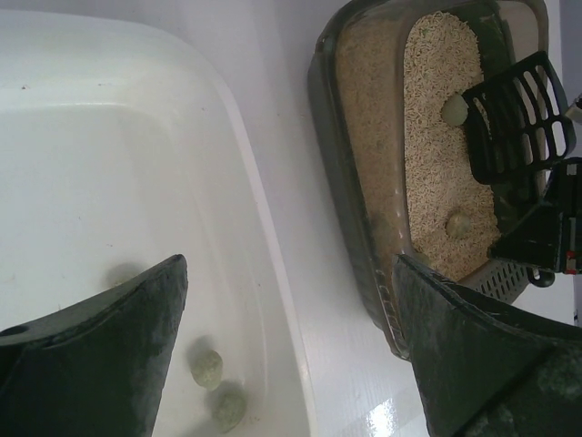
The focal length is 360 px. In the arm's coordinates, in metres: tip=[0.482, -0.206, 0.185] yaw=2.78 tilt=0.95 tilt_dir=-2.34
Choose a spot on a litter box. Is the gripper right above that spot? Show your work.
Litter box: at (510, 29)
Going straight down, the gripper lands at: (194, 236)
Gap right in the image ≈ 0.319 m
Gap up in the image ≈ 0.213 m
Image right, in the arm's axes = (cos(yaw), sin(yaw)) = (cos(2.78), sin(2.78)) = (-0.935, 0.354)
Image up, in the arm's axes = (-sin(yaw), cos(yaw)) = (-0.354, -0.935)
Move = gap right × image right + gap up × image up = 0.319 × (-0.935, 0.354) + 0.213 × (-0.354, -0.935) = (-0.374, -0.086) m
Target = tip + move = (0.482, -0.206) + (-0.374, -0.086) = (0.108, -0.292) m
Length of the move = √((-0.374)² + (-0.086)²) = 0.384 m
Lined up (within 0.02 m)? 0.384 ≥ 0.02, so no
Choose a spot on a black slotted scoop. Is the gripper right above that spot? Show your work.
Black slotted scoop: at (516, 127)
Going straight down, the gripper lands at: (194, 236)
Gap right in the image ≈ 0.318 m
Gap up in the image ≈ 0.107 m
Image right, in the arm's axes = (cos(yaw), sin(yaw)) = (cos(2.78), sin(2.78)) = (-0.935, 0.354)
Image up, in the arm's axes = (-sin(yaw), cos(yaw)) = (-0.354, -0.935)
Move = gap right × image right + gap up × image up = 0.318 × (-0.935, 0.354) + 0.107 × (-0.354, -0.935) = (-0.335, 0.013) m
Target = tip + move = (0.482, -0.206) + (-0.335, 0.013) = (0.147, -0.193) m
Length of the move = √((-0.335)² + 0.013²) = 0.335 m
Lined up (within 0.02 m)? 0.335 ≥ 0.02, so no
